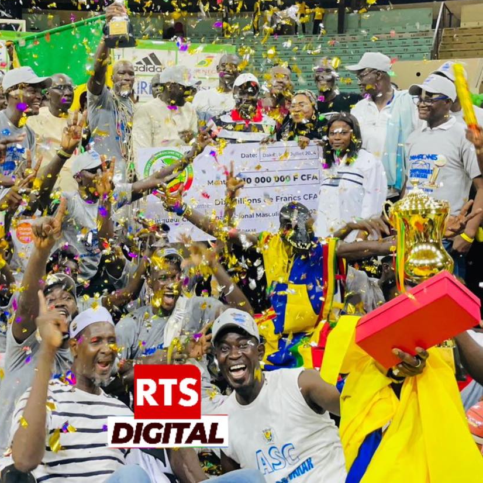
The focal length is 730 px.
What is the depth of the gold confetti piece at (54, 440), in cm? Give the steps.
Endpoints: (54, 429), (55, 452)
Real span ~ 7.6 cm
Span in pixels = sqrt((55 - 54)**2 + (452 - 429)**2) = 23 px
Depth = focal length * real span / span in pixels = 730 * 7.6 / 23 = 241.2 cm
